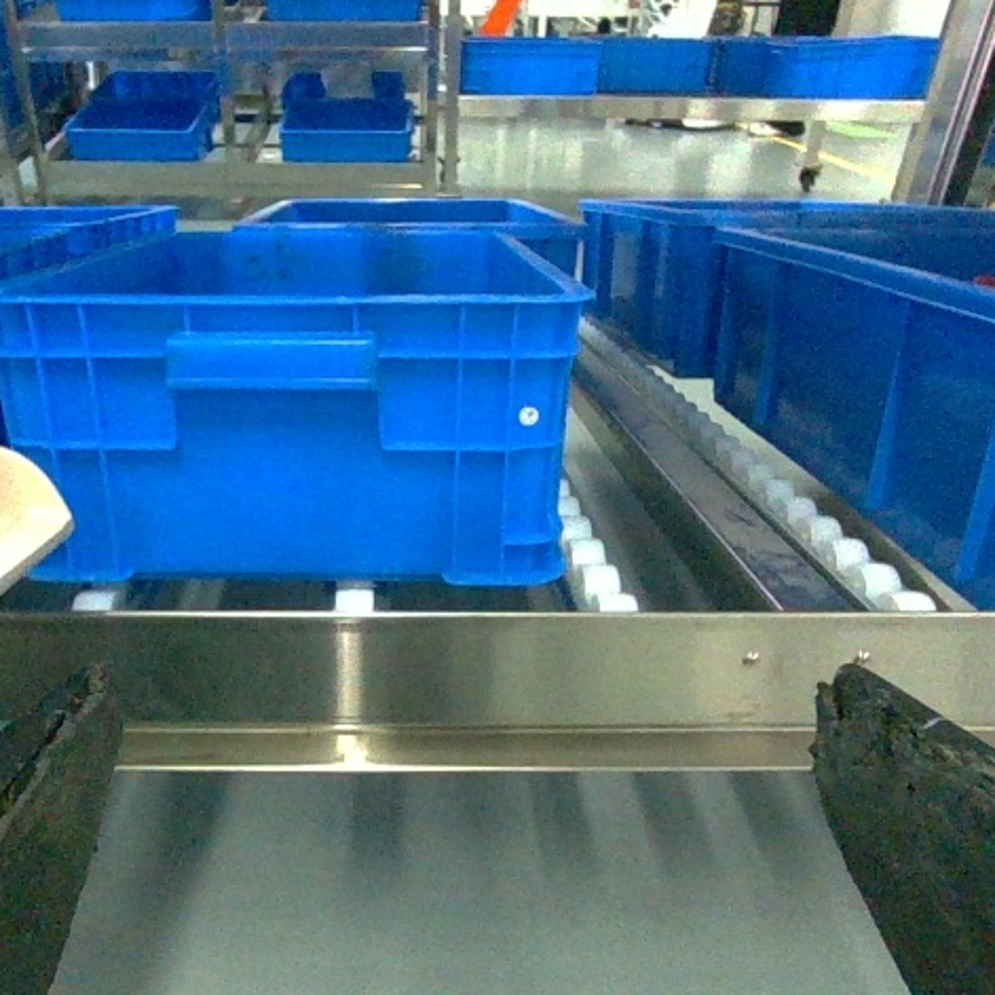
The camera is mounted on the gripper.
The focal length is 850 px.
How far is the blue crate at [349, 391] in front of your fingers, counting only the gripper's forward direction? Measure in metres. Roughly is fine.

Close to 0.33 m.

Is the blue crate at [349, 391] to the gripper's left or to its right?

Left!

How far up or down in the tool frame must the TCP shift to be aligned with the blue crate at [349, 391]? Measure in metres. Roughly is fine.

Move 0.10 m down.

